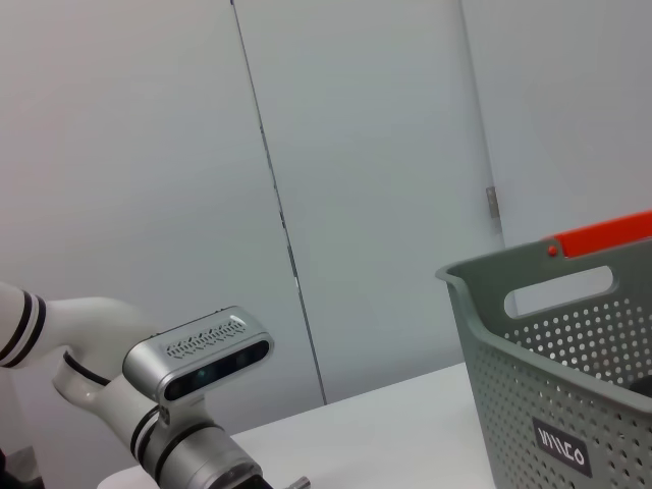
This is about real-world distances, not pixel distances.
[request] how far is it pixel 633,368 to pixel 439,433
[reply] 20.5 cm
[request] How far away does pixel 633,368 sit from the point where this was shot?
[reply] 57.1 cm
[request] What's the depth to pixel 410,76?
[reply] 85.2 cm
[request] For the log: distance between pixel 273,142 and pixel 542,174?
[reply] 35.3 cm
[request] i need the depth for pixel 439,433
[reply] 66.2 cm
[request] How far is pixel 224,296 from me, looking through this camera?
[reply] 86.1 cm
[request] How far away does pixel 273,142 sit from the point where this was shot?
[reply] 84.3 cm
